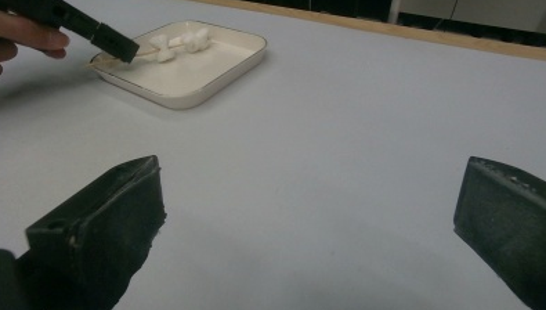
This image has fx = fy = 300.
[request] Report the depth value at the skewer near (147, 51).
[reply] about 14.4 inches
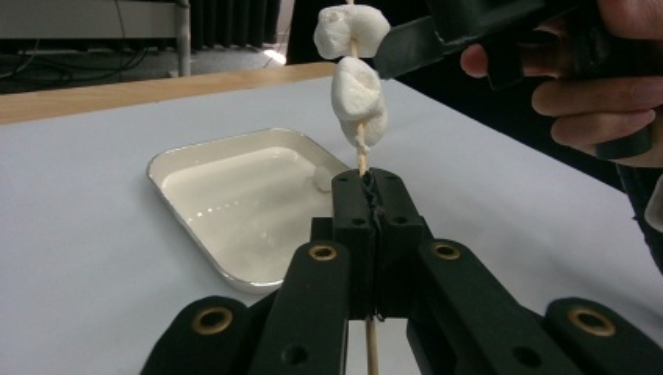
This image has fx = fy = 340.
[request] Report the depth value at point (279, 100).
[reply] about 17.0 inches
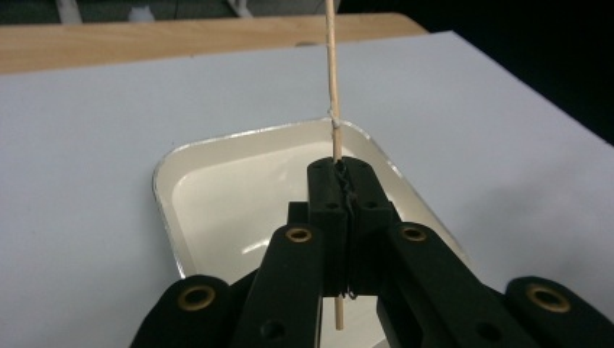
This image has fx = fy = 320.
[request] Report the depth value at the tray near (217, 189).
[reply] about 7.7 inches
